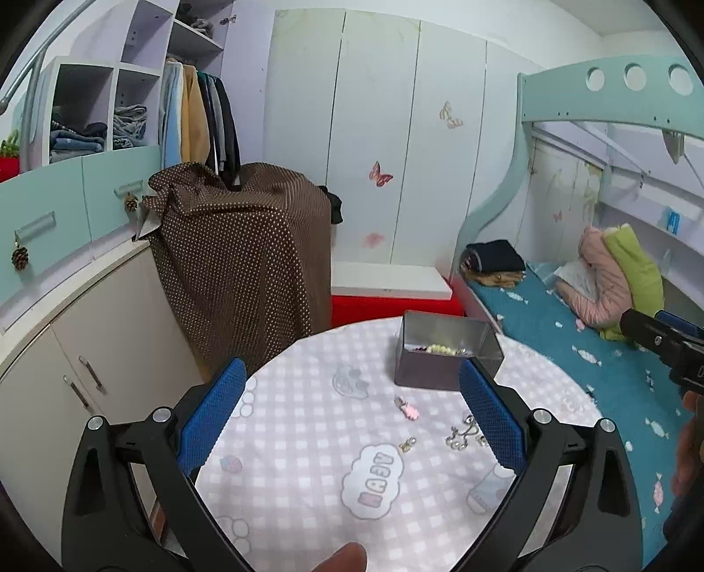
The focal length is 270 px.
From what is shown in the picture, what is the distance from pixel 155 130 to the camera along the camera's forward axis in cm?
65.0

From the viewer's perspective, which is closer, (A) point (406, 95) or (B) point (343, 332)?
(B) point (343, 332)

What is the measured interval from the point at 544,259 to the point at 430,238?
0.878m

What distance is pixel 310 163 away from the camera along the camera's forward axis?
1.276m

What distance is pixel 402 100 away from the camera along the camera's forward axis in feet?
3.697

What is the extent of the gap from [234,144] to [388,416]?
4.117 ft

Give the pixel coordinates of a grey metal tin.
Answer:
(440,361)

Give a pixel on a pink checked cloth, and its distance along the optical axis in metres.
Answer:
[308, 440], 0.267 metres

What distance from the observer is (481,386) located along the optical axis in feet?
0.290

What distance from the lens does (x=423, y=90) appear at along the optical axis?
109.4cm

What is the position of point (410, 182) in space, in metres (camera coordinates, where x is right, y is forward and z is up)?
(0.305, 1.330, 0.530)

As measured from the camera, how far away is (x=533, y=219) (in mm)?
1391

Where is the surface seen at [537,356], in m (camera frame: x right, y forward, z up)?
(0.343, 0.405, -0.136)

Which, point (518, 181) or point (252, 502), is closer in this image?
point (252, 502)

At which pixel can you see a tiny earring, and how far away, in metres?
[407, 445], 0.268 metres

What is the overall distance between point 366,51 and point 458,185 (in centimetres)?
88.8

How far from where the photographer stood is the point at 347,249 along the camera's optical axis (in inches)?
58.97

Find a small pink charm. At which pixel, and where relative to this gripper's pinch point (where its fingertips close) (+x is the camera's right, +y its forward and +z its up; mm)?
[409, 407], offset (73, 181, -123)

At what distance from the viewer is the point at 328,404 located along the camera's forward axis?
0.319 metres

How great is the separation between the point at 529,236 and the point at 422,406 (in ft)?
5.215
